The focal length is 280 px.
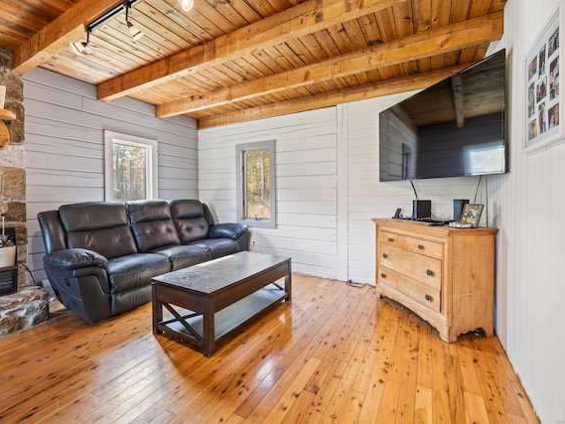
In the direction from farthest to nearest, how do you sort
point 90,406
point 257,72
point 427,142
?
point 257,72, point 427,142, point 90,406

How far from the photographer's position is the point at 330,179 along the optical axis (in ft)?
12.6

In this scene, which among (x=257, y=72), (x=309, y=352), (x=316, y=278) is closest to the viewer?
(x=309, y=352)

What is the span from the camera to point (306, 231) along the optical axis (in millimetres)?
4064

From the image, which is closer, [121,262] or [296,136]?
[121,262]

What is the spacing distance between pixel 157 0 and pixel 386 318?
323 cm

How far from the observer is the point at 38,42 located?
2322mm

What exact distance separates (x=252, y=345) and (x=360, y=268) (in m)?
1.97

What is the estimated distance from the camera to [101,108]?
3.51 m

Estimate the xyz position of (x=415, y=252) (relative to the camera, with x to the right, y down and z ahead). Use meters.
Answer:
(1.20, 0.37, 2.54)

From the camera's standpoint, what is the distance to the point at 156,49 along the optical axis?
2.64 metres

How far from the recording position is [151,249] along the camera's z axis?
3471mm

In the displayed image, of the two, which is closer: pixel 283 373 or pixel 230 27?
pixel 283 373

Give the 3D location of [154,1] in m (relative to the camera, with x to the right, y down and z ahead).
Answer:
(-0.93, -1.53, 1.97)

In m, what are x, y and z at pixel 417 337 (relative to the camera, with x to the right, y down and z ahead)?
(1.10, 1.02, 2.29)

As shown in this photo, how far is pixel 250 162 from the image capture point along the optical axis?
4.62 meters

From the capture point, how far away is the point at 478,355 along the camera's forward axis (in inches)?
79.5

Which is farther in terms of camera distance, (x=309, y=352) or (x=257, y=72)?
(x=257, y=72)

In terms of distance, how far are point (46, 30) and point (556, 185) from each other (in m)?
3.64

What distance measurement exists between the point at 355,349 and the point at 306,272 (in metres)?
1.98

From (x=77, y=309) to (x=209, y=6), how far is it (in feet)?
9.06

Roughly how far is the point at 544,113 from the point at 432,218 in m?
1.79

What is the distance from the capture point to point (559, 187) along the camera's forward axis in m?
1.25
